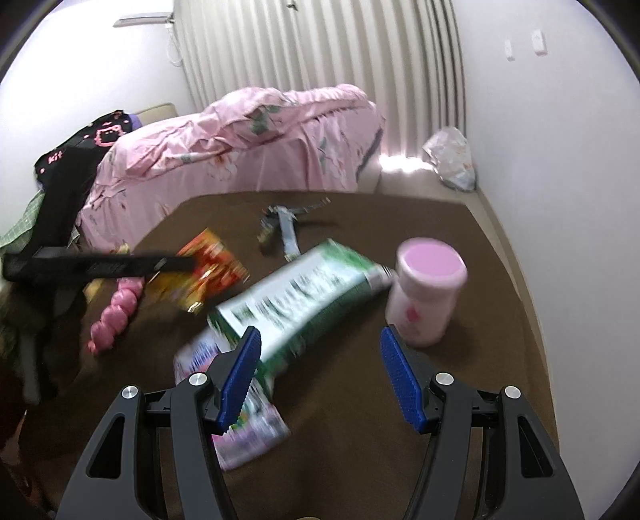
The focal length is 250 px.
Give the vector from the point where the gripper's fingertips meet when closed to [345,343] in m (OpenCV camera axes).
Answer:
(0.018, 0.022, 0.059)

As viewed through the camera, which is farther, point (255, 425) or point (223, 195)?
point (223, 195)

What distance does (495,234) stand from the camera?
1045 millimetres

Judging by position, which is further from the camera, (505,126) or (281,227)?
(505,126)

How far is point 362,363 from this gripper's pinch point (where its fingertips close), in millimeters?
63

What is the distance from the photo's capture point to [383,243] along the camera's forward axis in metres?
0.291

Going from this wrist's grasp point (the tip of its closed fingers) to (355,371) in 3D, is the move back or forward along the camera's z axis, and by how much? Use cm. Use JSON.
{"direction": "forward", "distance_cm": 3.9}

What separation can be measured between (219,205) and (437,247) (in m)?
0.377

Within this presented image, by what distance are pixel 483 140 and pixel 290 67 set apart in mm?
1741

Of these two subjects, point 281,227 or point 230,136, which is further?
point 230,136

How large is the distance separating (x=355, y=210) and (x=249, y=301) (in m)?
0.232

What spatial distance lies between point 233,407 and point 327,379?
4.19 inches

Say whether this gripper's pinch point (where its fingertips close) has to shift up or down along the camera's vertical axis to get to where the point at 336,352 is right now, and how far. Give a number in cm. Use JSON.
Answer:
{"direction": "down", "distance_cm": 2.7}

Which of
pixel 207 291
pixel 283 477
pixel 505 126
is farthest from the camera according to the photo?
pixel 505 126

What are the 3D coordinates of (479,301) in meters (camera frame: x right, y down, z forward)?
(0.156, 0.033, 0.208)

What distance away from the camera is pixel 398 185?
1.598 metres

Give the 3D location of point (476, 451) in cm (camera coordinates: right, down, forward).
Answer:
(10.3, 12.1, 10.5)

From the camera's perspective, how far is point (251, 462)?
0.117 meters

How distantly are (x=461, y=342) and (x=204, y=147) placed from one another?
600 mm

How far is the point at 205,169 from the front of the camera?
50.9cm

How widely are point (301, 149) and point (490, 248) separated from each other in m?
0.398

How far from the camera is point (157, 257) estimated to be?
16.3 centimetres

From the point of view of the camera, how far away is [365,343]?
0.614ft

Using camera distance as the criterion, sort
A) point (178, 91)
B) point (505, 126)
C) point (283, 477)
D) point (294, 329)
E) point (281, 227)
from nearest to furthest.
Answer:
point (283, 477) < point (294, 329) < point (281, 227) < point (505, 126) < point (178, 91)

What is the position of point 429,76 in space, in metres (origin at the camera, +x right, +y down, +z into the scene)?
(0.875, -1.550, 1.401)

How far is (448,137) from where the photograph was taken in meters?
1.365

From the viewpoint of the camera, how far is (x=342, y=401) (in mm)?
151
